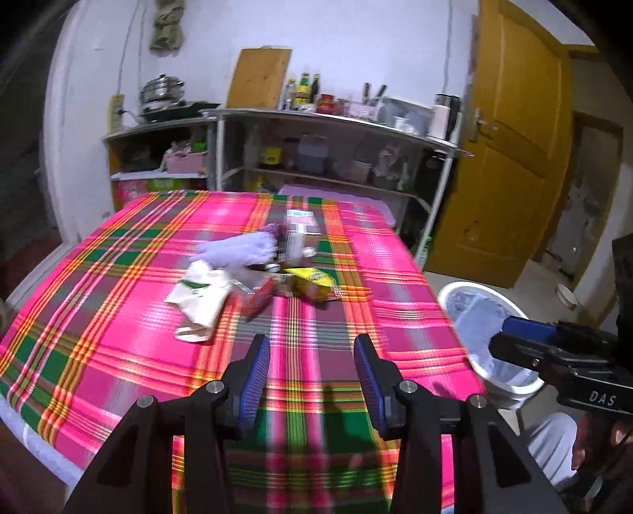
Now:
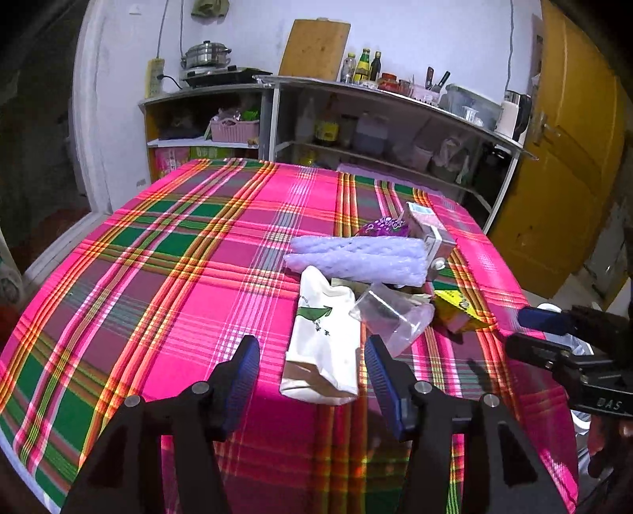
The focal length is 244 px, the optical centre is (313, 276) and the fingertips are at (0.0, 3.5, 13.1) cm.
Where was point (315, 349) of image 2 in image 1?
[184, 301]
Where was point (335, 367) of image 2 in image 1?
[197, 313]
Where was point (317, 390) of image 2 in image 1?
[196, 333]
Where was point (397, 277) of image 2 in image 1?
[249, 260]
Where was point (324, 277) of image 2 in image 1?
[210, 266]
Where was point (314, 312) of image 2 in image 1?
[194, 284]
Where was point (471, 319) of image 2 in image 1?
[320, 288]
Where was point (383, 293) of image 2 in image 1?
[247, 273]
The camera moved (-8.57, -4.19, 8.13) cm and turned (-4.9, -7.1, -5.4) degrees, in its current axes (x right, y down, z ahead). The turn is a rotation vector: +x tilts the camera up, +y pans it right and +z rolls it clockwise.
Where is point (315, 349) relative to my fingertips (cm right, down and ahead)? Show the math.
In image 1: (184, 301)
Lens distortion: too large to triangulate
Depth by eye: about 11.6 cm
Right of the camera = (x - centre x) * depth / focal length = (315 - 313) * 11.6 / 244 = 0.1 cm
Down from the camera = (y - centre y) * depth / focal length = (349 - 276) * 11.6 / 244 = 3.5 cm
Offset = (right, down, depth) - fingertips = (0.1, 3.5, 11.6) - (0.0, 3.5, 13.1) = (0.1, 0.0, -1.5) cm
Between the fingers? yes
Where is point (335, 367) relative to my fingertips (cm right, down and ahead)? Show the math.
In image 1: (197, 313)
Lens distortion: too large to triangulate
Depth by eye: about 12.1 cm
Right of the camera: about 1.1 cm
Down from the camera: about 4.8 cm
Offset = (right, down, depth) - fingertips = (1.1, 4.8, 12.1) - (0.0, 3.5, 13.1) = (1.1, 1.3, -1.0) cm
Between the fingers? yes
